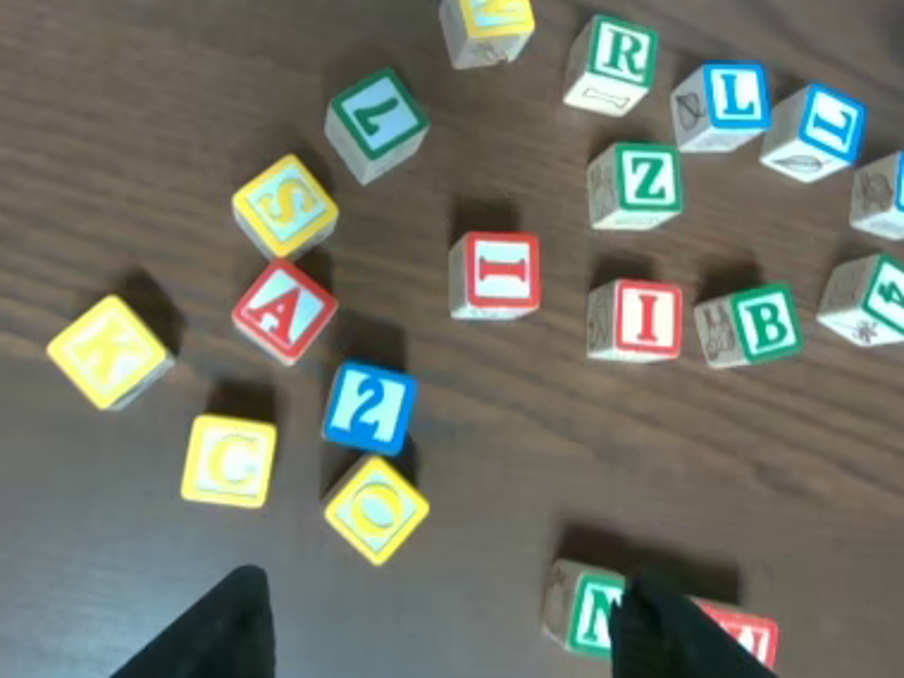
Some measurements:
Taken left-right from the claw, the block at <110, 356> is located 115 mm left.
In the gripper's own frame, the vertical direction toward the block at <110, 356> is down.
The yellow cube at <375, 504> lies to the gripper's left.
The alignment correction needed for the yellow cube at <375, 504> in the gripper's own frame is 22 mm left and 111 mm down.
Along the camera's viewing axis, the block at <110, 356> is 274 mm out.
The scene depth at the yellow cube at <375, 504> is 289 mm.
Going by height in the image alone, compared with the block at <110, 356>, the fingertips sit lower.
